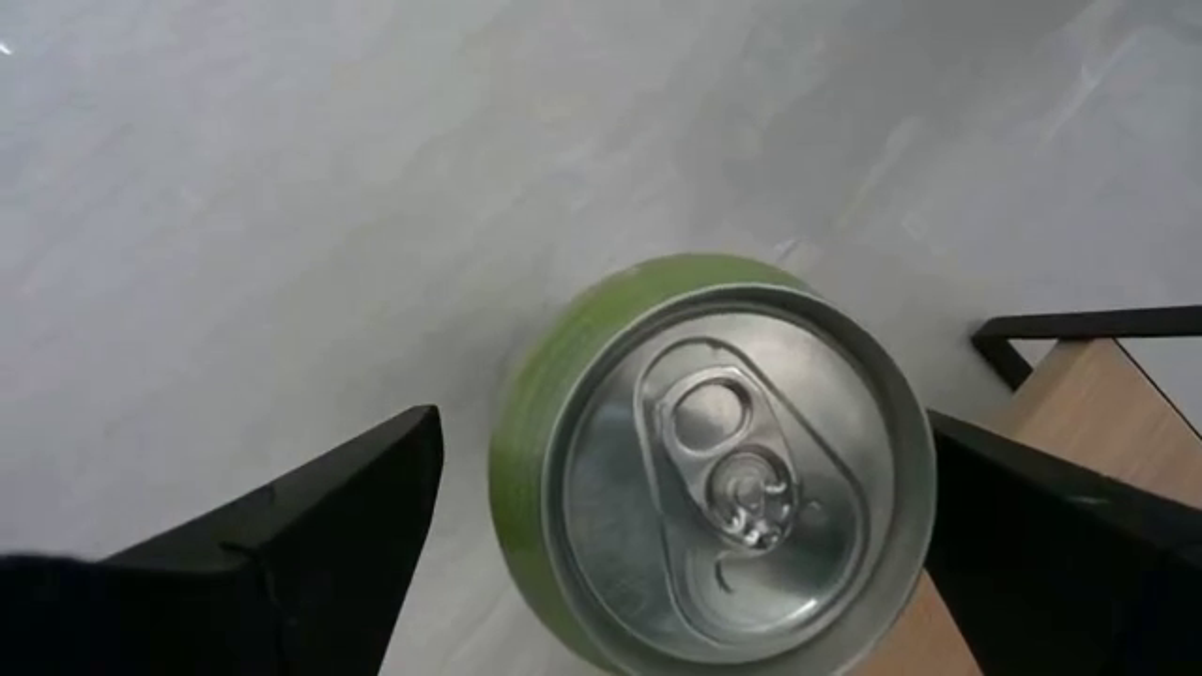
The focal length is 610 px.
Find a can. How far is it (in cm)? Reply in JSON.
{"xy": [710, 453], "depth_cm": 8.5}
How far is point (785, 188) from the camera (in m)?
0.216
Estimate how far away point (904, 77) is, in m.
0.225
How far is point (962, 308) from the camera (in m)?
0.228
